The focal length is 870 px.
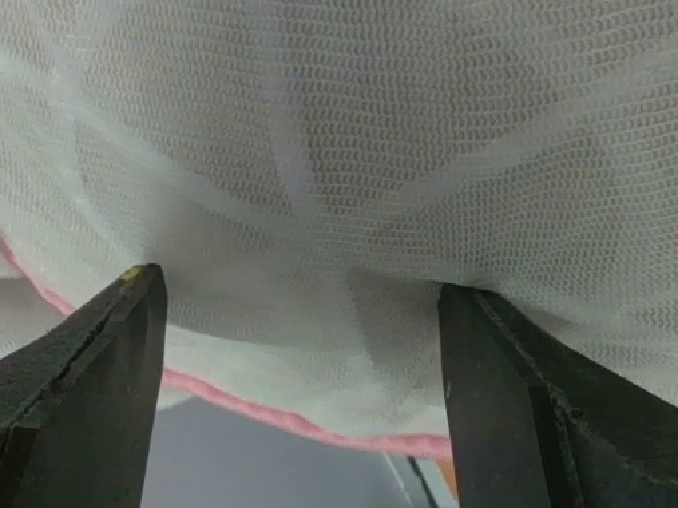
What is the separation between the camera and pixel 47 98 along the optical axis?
0.429ft

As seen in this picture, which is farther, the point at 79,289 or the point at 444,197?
the point at 79,289

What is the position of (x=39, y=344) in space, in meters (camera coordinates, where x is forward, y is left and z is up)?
(0.106, 0.037, -0.011)

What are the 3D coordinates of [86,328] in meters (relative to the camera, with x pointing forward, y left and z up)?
(0.113, 0.033, -0.009)

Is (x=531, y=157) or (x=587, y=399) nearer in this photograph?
(x=587, y=399)

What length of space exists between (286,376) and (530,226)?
2.20 inches

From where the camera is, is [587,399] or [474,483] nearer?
[587,399]

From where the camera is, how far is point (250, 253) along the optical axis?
0.465 ft

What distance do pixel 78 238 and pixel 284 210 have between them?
1.55 inches

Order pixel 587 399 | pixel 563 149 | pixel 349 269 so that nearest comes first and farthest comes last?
pixel 587 399, pixel 563 149, pixel 349 269

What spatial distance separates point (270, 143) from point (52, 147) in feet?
0.123

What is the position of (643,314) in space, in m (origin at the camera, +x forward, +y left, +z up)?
(0.137, -0.047, -0.009)

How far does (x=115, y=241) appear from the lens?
14.7 cm

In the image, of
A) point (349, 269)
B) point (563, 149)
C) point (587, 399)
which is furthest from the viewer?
point (349, 269)

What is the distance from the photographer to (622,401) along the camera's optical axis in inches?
3.65

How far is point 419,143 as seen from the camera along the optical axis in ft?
0.405

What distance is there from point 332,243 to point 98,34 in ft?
0.156

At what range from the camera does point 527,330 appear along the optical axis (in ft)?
0.379

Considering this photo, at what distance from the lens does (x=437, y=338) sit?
15.0 cm

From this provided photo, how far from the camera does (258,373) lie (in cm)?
16.2

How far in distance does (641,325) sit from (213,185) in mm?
70

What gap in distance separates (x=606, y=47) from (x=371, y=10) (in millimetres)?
31

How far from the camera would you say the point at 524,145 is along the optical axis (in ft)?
0.398
